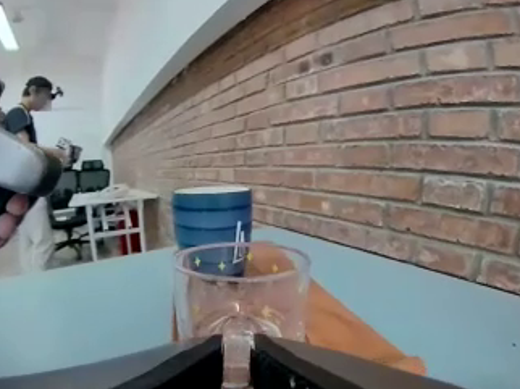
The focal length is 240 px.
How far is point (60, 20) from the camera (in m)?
2.351
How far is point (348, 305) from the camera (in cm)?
30.6
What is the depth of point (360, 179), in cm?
48.0
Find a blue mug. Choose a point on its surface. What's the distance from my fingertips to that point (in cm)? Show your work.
Where the fingertips would meet: pixel (223, 336), depth ≈ 10.7 cm
Blue mug: pixel (207, 213), depth ≈ 19.9 cm
Ahead = object depth − fingertip depth = 19.9 − 10.7 = 9.2 cm
Right of the fingertips ≈ -1.8 cm
Down from the fingertips ≈ -6.0 cm
Straight-line distance = √(ahead² + right² + down²) = √(9.2² + (-1.8)² + (-6.0)²) = 11.1 cm
